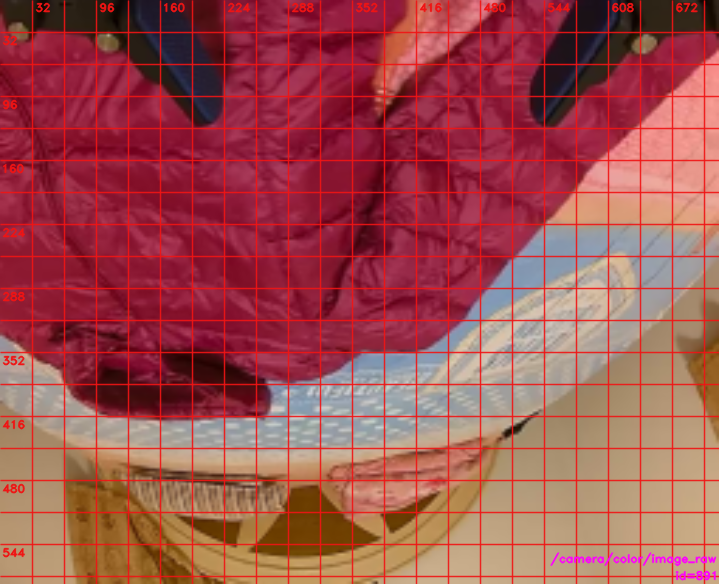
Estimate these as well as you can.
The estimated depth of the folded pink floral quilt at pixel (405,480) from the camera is 115.0 centimeters.
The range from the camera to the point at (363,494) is 118.7 centimeters.
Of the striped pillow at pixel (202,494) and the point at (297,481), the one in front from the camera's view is the striped pillow at pixel (202,494).
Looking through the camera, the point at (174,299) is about 24.0 centimeters away.
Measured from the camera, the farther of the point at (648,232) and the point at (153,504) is the point at (153,504).
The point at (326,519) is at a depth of 138.6 centimeters.
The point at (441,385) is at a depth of 57.0 centimeters.
